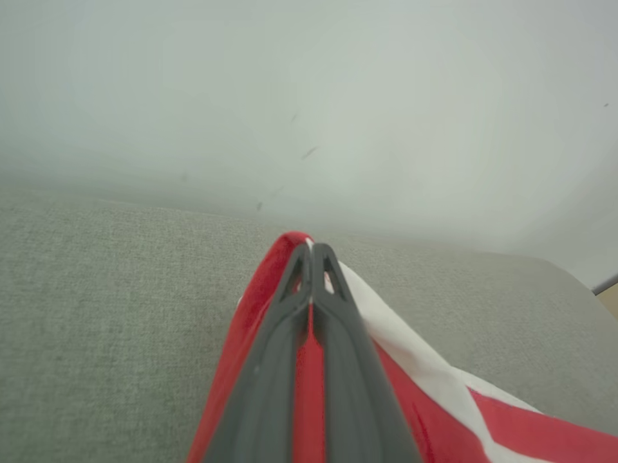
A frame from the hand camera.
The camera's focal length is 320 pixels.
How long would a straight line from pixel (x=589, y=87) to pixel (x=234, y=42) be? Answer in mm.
Roughly 452 mm in a straight line.
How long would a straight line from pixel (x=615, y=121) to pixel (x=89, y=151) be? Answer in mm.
Roughly 700 mm in a straight line.
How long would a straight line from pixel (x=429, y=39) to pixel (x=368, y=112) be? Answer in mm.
Roughly 90 mm in a straight line.
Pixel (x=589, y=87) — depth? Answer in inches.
Approximately 15.7 in.
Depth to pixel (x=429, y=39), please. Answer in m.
Looks like 0.314 m.
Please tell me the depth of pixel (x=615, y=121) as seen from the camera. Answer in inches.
It's roughly 17.8 in from the lens.
